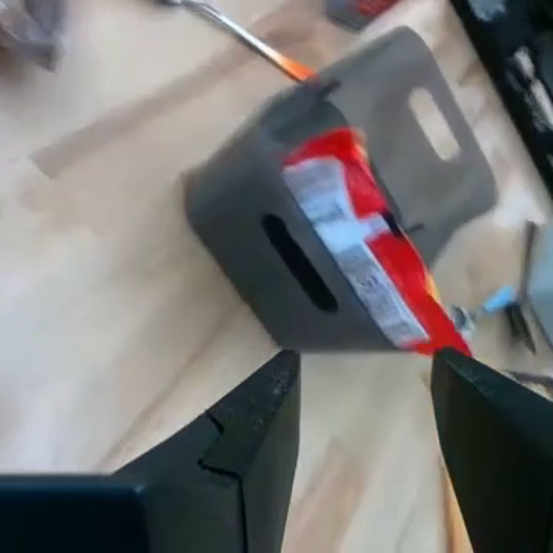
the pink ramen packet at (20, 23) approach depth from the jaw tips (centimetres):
14
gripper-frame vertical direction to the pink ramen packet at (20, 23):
up
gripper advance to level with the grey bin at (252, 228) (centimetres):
14
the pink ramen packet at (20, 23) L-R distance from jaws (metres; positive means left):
0.14
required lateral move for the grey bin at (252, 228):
left
